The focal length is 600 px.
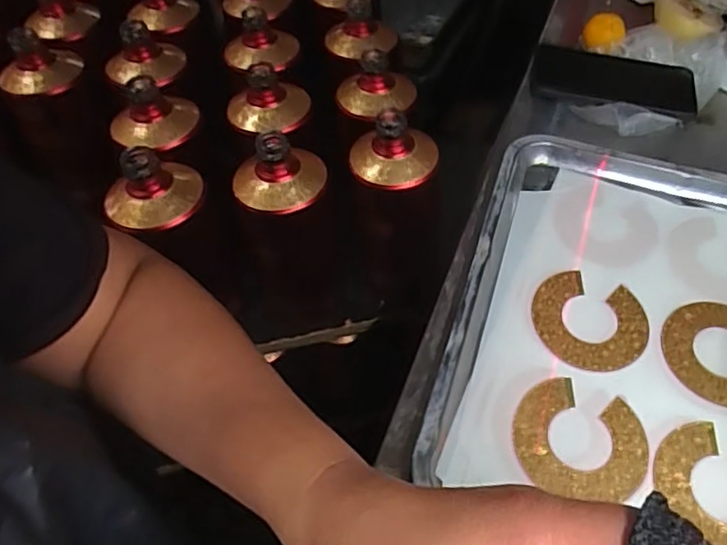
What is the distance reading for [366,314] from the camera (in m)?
0.615

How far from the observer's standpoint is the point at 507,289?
1.434ft

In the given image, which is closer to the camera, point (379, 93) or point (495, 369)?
point (495, 369)

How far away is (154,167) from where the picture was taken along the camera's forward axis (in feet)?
1.625

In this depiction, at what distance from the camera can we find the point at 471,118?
1.610 metres

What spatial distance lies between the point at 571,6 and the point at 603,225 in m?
0.650

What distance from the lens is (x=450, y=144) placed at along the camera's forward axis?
5.527 feet

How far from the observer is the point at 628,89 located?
2.023ft

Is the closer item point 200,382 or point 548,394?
point 200,382

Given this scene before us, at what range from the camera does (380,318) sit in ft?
2.011

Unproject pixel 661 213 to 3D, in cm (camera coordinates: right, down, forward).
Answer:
(25.5, -5.0, 48.8)

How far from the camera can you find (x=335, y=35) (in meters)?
0.645

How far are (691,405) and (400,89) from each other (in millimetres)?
364

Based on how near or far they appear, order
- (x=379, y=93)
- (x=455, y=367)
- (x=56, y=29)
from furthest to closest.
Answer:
(x=56, y=29) → (x=379, y=93) → (x=455, y=367)

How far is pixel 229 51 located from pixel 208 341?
41.8cm

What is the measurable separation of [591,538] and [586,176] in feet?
1.282

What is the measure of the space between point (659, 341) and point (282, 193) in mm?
306

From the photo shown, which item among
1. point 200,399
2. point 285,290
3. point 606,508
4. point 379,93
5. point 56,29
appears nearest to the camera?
point 606,508

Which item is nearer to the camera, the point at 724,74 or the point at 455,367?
the point at 455,367

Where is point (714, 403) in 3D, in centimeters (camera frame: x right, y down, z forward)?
(23.7, 8.9, 38.6)

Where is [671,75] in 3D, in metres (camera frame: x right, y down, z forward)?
(0.328, -0.210, 0.601)

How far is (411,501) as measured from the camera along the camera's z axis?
0.694 ft

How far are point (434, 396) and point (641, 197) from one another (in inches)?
10.64
